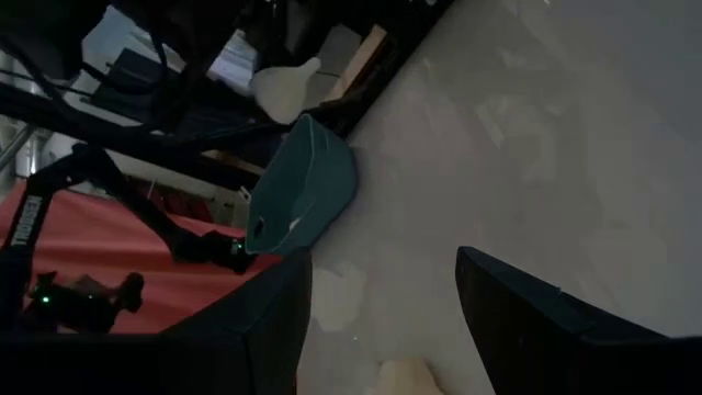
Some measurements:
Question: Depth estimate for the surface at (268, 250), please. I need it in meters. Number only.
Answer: 0.532

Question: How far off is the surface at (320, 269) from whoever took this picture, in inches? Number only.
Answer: 19.7

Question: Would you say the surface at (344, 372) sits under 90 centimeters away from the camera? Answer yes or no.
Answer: yes

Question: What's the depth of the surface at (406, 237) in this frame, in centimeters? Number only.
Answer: 36.6

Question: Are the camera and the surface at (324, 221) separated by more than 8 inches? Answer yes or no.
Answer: yes

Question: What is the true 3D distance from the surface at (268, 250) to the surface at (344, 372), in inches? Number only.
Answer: 8.7

